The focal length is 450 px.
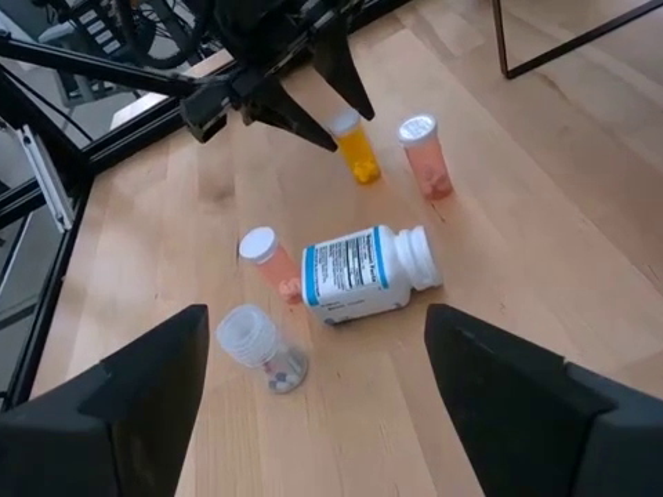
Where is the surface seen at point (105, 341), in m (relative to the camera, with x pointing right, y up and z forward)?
(-0.208, -0.086, 0.393)

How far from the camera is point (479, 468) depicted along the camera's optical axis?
0.296ft

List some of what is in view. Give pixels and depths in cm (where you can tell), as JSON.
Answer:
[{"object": "clear bottle", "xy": [258, 344]}, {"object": "small orange bottle", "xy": [359, 149], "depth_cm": 36.4}]

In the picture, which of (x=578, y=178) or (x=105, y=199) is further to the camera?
(x=105, y=199)

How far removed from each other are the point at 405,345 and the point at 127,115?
649 millimetres

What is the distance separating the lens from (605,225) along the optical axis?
278 mm

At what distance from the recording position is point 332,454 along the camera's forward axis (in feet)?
0.828

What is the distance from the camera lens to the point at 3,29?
51.1 centimetres

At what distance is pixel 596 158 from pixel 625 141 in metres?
0.020

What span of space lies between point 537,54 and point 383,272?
10.32 inches

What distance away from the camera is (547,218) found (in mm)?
296

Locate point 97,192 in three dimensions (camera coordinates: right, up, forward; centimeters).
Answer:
(-33.6, 8.0, 61.2)

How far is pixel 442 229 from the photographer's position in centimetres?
32.2

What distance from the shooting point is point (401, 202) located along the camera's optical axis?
35.5cm

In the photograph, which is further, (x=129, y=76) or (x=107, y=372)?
(x=129, y=76)

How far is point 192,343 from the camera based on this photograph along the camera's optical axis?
8.5 cm

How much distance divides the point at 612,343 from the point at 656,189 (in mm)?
104

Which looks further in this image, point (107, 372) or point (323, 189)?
point (323, 189)
